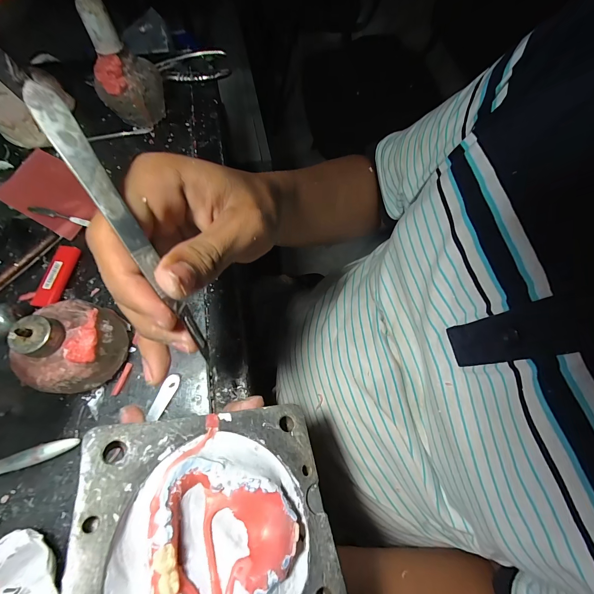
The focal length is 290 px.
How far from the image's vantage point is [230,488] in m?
0.162

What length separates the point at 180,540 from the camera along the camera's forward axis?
0.147 m

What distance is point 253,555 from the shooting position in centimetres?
15.0

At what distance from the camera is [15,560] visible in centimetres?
20.1

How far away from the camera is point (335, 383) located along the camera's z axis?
285 mm

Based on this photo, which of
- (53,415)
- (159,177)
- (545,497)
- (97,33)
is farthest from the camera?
(97,33)

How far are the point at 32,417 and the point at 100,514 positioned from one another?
7.07 inches

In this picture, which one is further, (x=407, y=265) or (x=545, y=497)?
(x=407, y=265)

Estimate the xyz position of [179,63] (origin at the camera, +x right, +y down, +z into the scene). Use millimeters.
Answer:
(-167, -332, 410)

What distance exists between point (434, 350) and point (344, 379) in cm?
8.9

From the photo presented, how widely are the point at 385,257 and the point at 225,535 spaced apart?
25.0 cm

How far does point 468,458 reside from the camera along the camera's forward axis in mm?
206

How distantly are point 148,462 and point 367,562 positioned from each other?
0.673ft

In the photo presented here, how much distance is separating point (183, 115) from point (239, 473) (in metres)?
0.427

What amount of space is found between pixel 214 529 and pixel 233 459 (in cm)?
3.4

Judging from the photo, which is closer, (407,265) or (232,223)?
(232,223)

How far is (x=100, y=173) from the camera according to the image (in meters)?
0.123

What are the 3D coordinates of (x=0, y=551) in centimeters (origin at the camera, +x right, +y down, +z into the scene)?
(-20.7, 17.8, 20.1)

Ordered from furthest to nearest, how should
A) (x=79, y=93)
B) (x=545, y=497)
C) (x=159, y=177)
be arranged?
1. (x=79, y=93)
2. (x=545, y=497)
3. (x=159, y=177)

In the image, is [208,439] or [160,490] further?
[208,439]

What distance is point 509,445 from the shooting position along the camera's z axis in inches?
7.27

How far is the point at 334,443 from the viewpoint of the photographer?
281mm

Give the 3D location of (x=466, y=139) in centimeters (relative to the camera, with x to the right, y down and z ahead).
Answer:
(14.4, -13.4, 24.4)
